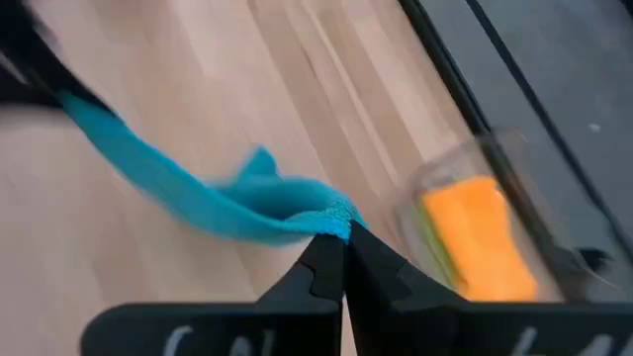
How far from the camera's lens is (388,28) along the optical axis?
0.507 meters

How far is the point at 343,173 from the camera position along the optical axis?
0.429m

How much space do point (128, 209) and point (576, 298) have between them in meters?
0.602

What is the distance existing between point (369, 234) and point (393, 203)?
1.153 ft

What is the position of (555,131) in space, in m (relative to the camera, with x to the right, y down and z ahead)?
(1.288, -0.257, 1.732)

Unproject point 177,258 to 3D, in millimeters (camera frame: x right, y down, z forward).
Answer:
(-157, 90, 361)

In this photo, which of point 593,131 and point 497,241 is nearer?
point 497,241

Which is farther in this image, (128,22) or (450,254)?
(128,22)

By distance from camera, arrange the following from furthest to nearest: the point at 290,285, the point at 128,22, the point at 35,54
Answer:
the point at 128,22
the point at 35,54
the point at 290,285

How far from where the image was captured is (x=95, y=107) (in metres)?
0.223

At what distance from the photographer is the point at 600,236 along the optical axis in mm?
1606

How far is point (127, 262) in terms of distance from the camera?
0.350 meters

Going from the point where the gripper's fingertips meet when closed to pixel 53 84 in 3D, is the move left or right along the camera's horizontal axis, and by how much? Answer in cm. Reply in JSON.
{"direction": "left", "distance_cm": 17.3}

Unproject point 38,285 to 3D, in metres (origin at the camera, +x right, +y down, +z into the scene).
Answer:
(-0.287, 0.110, 0.328)

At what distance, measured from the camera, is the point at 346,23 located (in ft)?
1.619

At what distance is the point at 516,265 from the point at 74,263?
0.477 metres

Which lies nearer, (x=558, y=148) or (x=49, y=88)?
(x=49, y=88)

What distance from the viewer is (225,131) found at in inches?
16.17

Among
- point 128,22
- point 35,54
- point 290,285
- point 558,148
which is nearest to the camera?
point 290,285

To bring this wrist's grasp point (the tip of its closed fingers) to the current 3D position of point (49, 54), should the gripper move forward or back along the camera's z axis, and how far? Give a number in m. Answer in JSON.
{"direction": "forward", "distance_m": 0.079}

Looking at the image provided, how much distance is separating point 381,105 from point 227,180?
240 millimetres

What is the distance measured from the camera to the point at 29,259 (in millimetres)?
332

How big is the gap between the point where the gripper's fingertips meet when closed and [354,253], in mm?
24

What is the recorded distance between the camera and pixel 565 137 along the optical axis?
1.724m

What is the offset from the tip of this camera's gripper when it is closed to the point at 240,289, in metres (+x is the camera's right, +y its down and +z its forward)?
(-0.098, 0.108, 0.258)

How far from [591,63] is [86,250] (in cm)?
256.4

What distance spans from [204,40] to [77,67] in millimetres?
156
